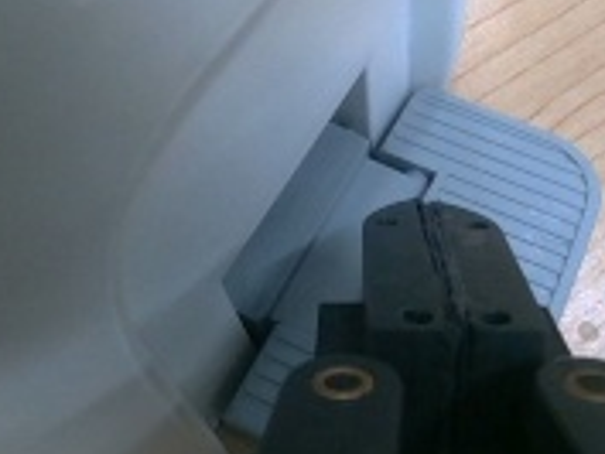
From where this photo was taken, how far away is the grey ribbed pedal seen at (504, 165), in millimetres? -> Estimated at 121 millimetres.
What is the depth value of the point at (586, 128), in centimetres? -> It's roughly 14.2 centimetres from the lens.
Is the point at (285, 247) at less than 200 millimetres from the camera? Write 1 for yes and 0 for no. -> 1
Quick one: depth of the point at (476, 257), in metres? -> That's 0.090 metres.
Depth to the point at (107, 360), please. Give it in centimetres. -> Its depth is about 7.6 centimetres.
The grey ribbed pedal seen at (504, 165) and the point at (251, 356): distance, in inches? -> approx 2.0 inches
